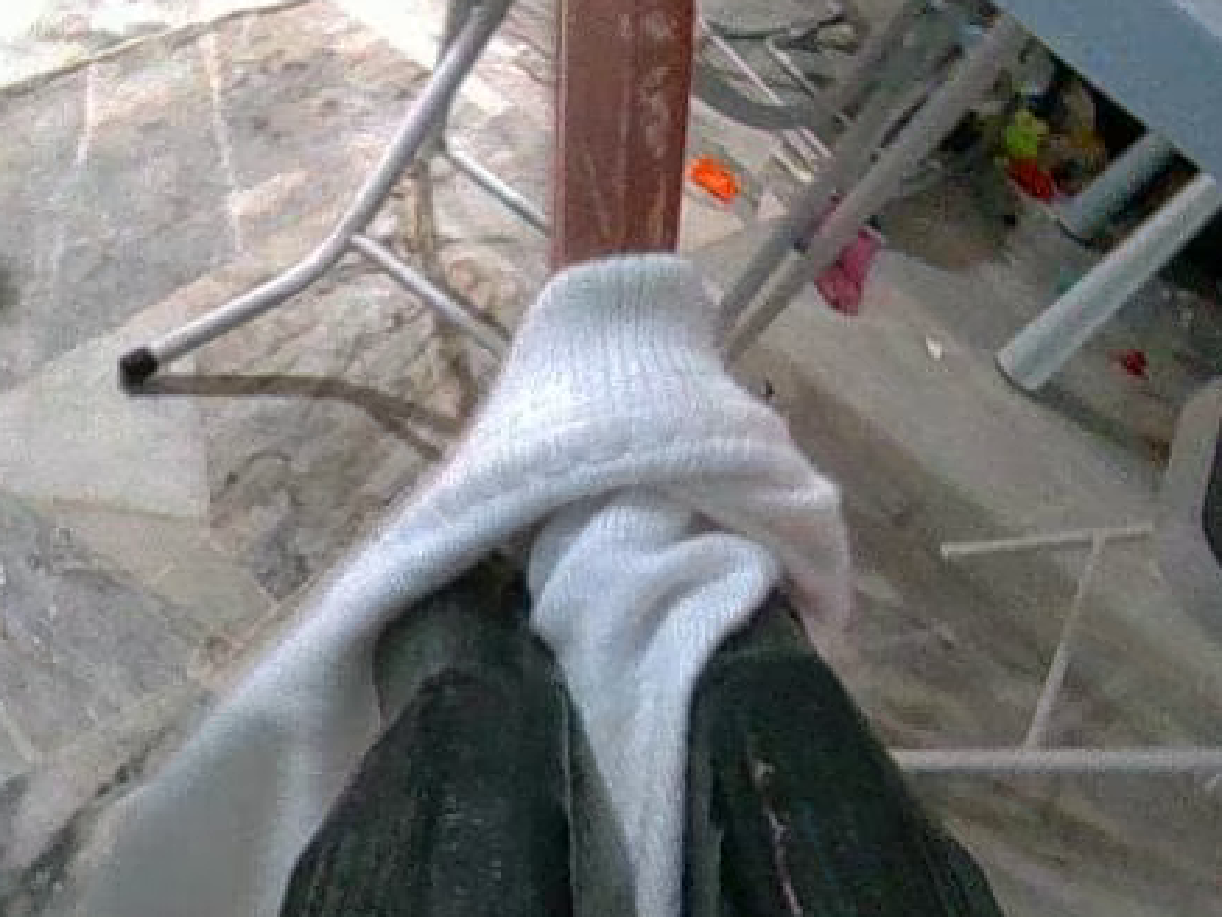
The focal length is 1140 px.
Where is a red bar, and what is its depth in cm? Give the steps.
Location: (624, 71)
Edges: (555, 83), (690, 89)
Apparent span = sqrt((690 - 555)^2 + (89 - 83)^2) = 135 px
Real span ≈ 1.3 cm
Distance from the camera = focal length * real span / apparent span = 1140 * 1.3 / 135 = 11.0 cm
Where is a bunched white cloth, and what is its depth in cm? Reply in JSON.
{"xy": [647, 448], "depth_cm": 8.4}
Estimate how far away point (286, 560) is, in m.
1.010
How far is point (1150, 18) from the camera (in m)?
0.474
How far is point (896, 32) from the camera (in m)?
0.905
